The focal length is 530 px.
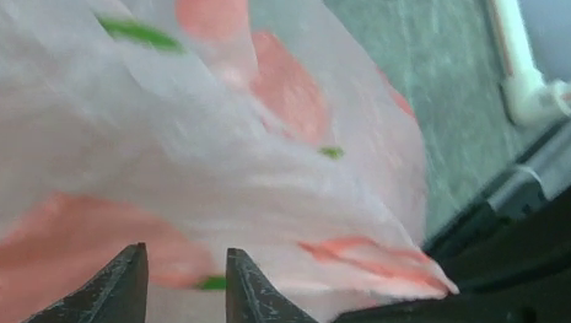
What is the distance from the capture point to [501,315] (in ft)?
0.630

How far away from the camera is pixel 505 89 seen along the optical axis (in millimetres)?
539

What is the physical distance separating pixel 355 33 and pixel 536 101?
0.209m

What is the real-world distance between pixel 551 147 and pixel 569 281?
17.78 inches

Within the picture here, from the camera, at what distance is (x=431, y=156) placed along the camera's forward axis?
44.0 centimetres

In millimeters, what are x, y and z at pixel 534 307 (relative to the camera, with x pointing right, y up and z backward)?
(81, -49, -185)

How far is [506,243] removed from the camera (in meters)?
0.203

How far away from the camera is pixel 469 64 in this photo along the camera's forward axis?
0.516m

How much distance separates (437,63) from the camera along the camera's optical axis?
479 millimetres

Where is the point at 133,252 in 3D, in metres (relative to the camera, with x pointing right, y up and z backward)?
(-0.039, -0.023, -0.129)

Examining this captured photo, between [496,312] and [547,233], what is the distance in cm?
3.2

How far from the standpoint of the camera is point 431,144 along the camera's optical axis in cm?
44.4

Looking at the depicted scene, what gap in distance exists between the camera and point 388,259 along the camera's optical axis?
0.667ft

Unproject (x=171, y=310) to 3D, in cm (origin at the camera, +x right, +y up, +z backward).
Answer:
(-5.6, -7.3, -25.3)

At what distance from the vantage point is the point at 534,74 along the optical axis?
52.8cm

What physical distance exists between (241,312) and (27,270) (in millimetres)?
115
